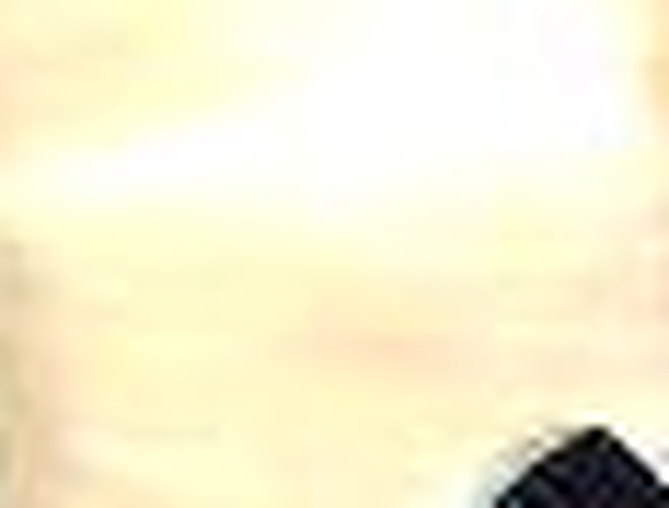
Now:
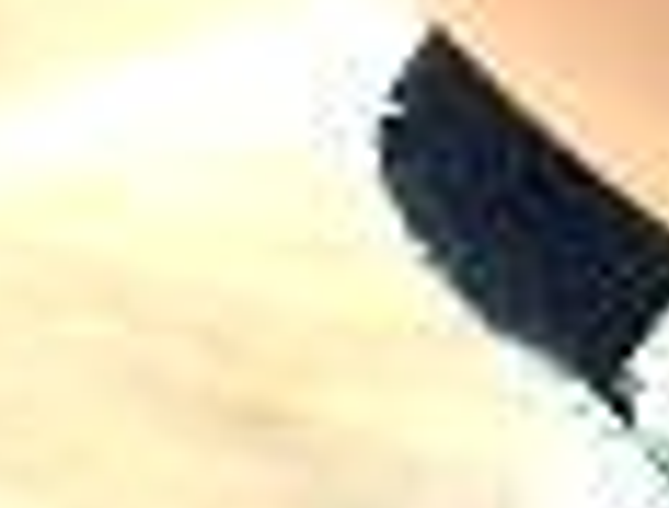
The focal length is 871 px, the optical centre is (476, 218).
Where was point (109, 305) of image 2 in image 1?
[312, 283]
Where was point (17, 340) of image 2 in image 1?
[206, 320]
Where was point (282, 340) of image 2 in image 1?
[473, 295]
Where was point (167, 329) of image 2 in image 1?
[368, 296]
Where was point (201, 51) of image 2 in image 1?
[417, 91]
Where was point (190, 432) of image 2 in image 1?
[381, 376]
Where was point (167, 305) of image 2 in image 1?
[370, 278]
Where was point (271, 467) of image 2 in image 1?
[454, 394]
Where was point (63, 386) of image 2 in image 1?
[254, 354]
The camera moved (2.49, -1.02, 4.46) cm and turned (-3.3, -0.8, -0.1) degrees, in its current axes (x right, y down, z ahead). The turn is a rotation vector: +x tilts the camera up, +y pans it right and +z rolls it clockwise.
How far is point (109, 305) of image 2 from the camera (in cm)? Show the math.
Same point in image 1: (312, 283)
Lens distortion: too large to triangulate
Depth by eye ~ 12.3 cm
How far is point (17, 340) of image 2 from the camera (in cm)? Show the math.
Same point in image 1: (206, 320)
Lens distortion: too large to triangulate
Depth by eye ~ 14.3 cm
